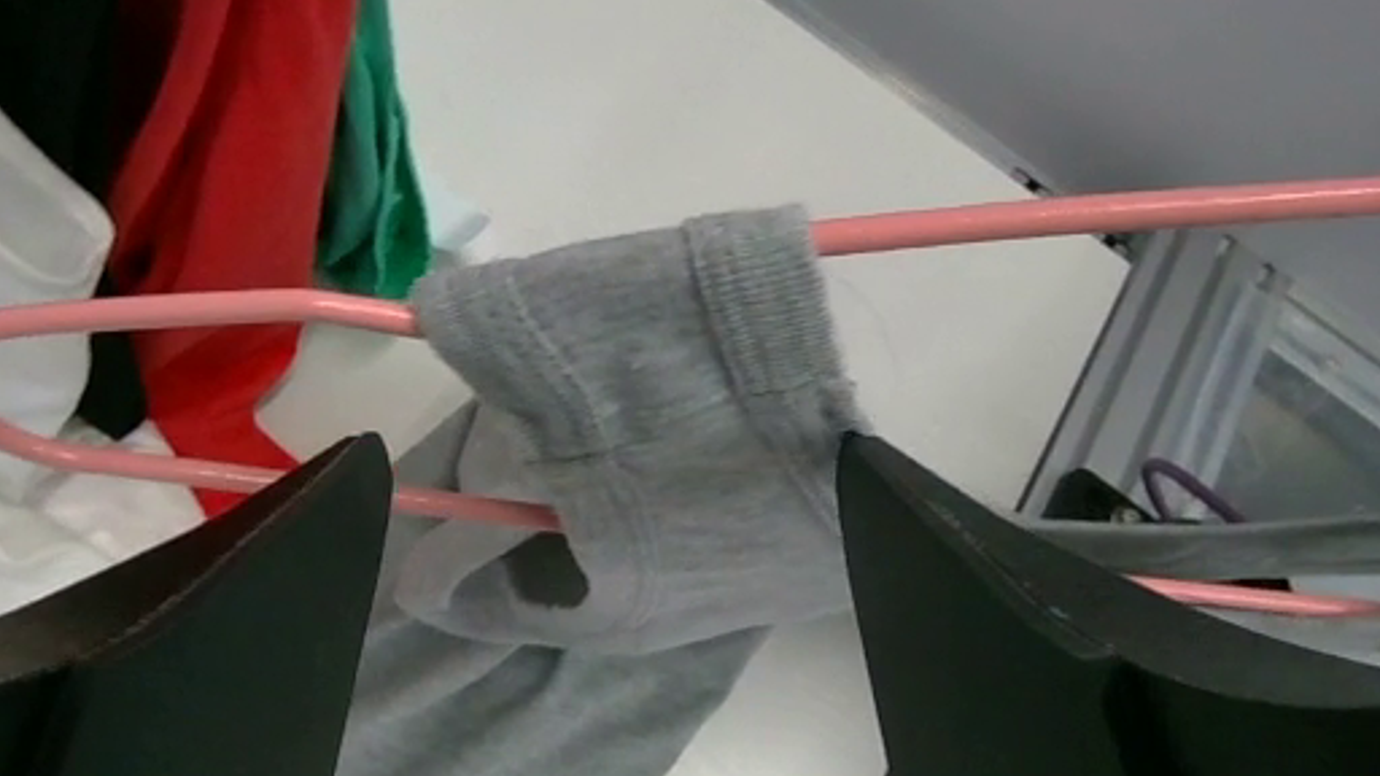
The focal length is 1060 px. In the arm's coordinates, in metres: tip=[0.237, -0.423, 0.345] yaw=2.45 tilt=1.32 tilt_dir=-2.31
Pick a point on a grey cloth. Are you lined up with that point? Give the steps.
Grey cloth: at (664, 394)
Where the gripper would land if it went straight down: (590, 489)
Error right in the image ~ 0.007 m
Error up in the image ~ 0.009 m
Image right, in the arm's axes = (cos(yaw), sin(yaw)) = (cos(2.45), sin(2.45)) = (-0.770, 0.638)
Image up, in the arm's axes = (-sin(yaw), cos(yaw)) = (-0.638, -0.770)
Move = error right * image right + error up * image up = 0.007 * (-0.770, 0.638) + 0.009 * (-0.638, -0.770) = (-0.011, -0.002) m
New position = tip + move = (0.237, -0.423) + (-0.011, -0.002) = (0.226, -0.425) m
Distance to move = sqrt((-0.011)**2 + (-0.002)**2) = 0.011 m
Lined up (within 0.02 m)? 0.011 < 0.02, so yes
